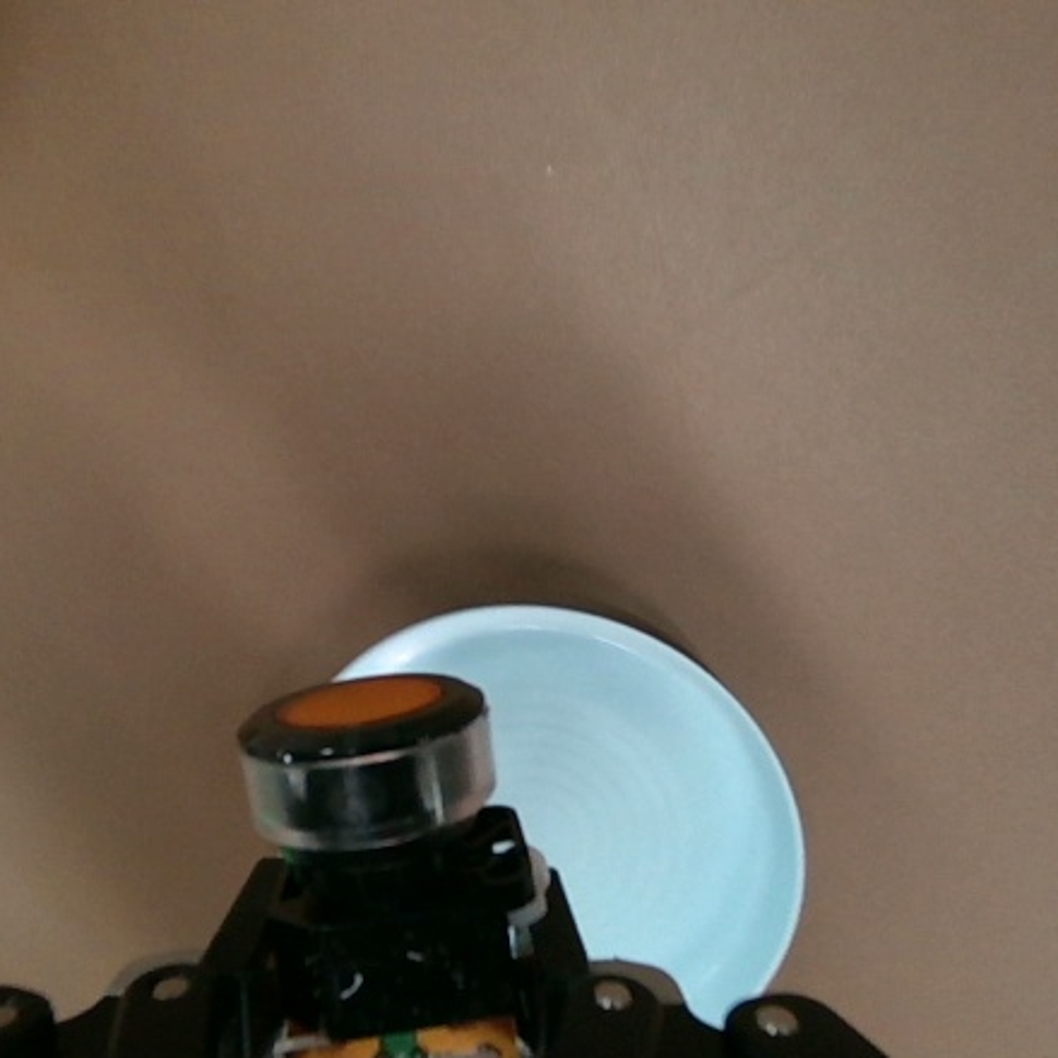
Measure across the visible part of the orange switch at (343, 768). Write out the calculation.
Real span ≈ 3.6 cm
Edges: (247, 782), (492, 747)
Apparent span = √((492 - 247)² + (782 - 747)²) = 247 px
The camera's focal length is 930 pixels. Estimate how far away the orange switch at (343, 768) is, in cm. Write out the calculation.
Distance from the camera = focal length × real span / apparent span = 930 × 3.6 / 247 = 13.6 cm
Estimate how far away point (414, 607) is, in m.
0.333
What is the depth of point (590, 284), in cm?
29.8
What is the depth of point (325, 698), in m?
0.152
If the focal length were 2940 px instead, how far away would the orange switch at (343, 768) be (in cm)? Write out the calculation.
Distance from the camera = focal length × real span / apparent span = 2940 × 3.6 / 247 = 42.9 cm
